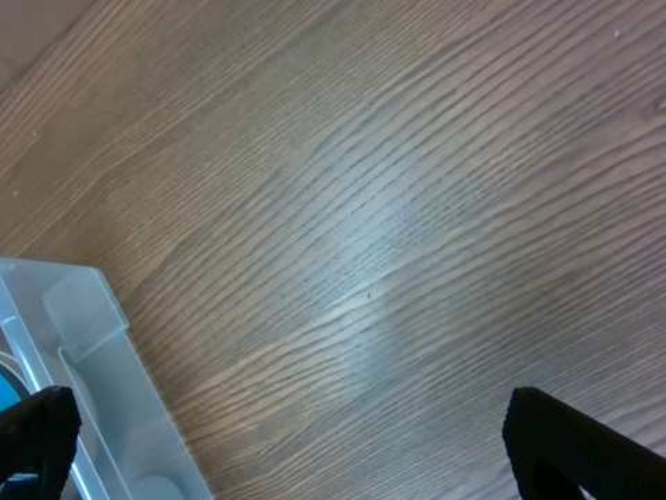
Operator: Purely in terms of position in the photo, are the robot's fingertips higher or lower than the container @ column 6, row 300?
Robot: The robot's fingertips are lower in the photo.
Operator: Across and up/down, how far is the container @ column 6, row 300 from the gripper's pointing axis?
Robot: The gripper should go 18.9cm to the left and 8.6cm down.
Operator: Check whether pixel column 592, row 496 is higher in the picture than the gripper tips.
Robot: No.
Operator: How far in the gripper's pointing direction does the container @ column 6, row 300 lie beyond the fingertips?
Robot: About 18.6cm, forward only.
